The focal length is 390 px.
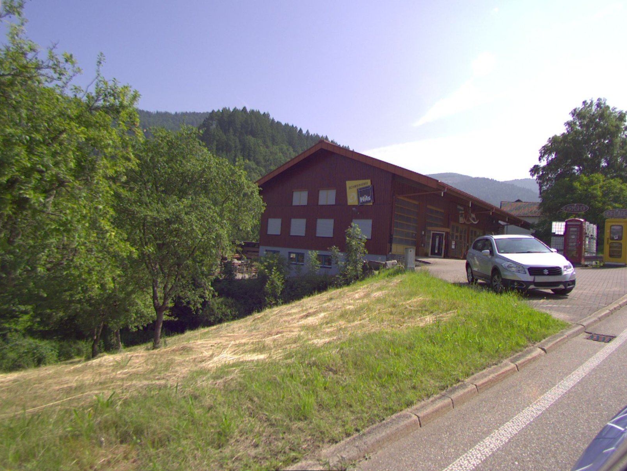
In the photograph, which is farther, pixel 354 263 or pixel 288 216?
pixel 288 216

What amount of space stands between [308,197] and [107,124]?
95.5ft

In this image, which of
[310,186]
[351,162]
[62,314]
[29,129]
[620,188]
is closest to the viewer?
[29,129]

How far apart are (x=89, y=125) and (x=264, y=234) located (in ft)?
105

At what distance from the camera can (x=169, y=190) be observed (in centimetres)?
1184

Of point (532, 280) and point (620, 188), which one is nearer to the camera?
point (532, 280)

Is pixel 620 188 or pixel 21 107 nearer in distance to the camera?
pixel 21 107

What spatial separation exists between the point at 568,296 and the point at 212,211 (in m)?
9.56

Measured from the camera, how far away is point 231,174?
13412 mm

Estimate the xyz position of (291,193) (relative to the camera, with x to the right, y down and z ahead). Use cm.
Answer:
(-208, -376, 3623)

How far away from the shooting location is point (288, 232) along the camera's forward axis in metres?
36.1

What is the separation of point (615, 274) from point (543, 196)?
157 ft

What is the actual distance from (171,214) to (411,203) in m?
25.7

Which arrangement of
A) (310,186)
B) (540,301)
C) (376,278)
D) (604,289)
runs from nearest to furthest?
(540,301) < (604,289) < (376,278) < (310,186)

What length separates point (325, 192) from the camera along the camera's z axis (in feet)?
111

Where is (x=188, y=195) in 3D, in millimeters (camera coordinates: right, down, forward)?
(-3700, -1130, 11459)

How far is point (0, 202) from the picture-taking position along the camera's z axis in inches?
234

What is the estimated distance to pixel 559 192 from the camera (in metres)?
47.6

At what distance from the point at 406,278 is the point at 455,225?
29.2m

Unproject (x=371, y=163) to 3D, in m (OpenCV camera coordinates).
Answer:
(4.38, -5.27, 29.52)

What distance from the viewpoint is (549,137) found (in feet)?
195

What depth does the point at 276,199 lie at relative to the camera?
37.4 meters

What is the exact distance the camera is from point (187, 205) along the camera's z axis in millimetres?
11125
